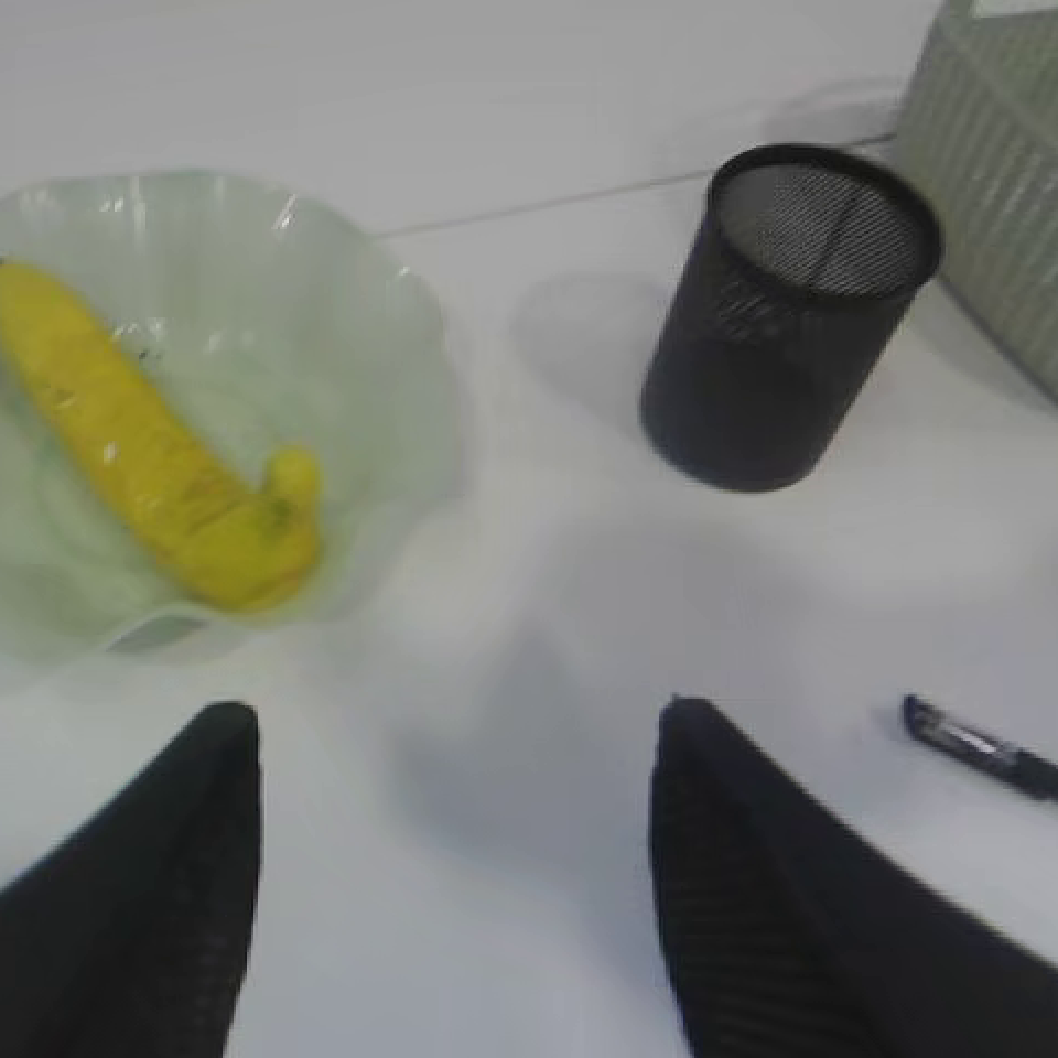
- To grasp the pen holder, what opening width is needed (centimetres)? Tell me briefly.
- The pen holder has a width of 7.5 cm.
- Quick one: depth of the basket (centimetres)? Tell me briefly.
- Measured from the camera, the basket is 44.3 cm away.
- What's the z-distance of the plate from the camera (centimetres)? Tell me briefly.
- The camera is separated from the plate by 41.7 cm.
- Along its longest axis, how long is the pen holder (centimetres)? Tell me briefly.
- The longest measurement of the pen holder is around 13.2 cm.
